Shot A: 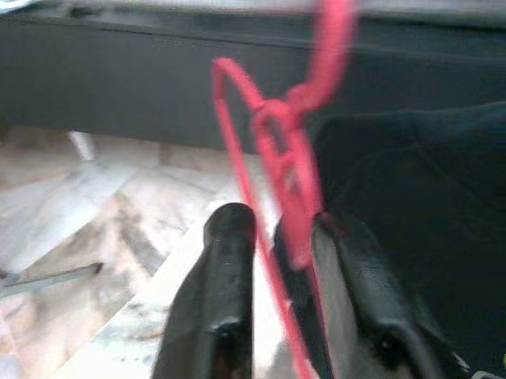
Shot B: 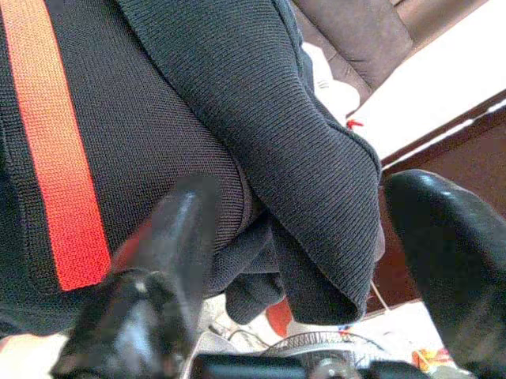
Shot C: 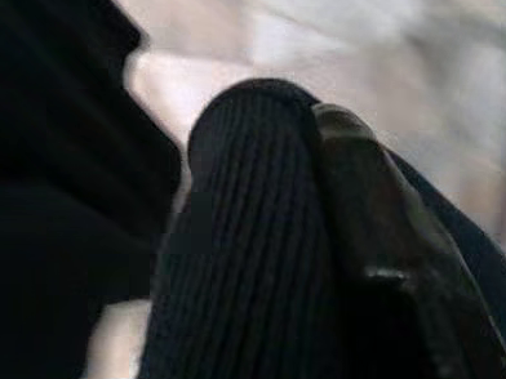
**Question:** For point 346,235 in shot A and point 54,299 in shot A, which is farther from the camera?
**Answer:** Point 54,299 in shot A

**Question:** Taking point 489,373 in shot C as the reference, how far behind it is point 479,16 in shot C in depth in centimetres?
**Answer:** 77 cm

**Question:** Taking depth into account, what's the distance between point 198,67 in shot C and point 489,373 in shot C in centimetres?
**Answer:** 80 cm

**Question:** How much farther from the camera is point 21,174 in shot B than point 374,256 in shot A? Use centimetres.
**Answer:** 2 cm

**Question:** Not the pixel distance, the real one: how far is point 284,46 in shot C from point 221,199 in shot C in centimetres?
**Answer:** 81 cm

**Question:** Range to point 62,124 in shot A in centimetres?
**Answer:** 96 cm

